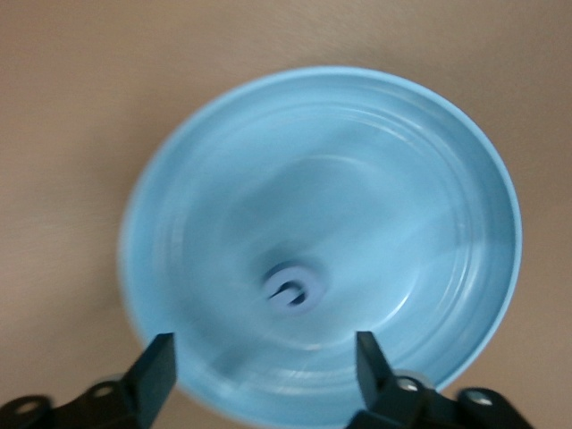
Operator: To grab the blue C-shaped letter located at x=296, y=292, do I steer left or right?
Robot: I'm going with right.
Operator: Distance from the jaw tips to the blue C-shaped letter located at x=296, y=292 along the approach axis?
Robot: 2.6 cm or so.
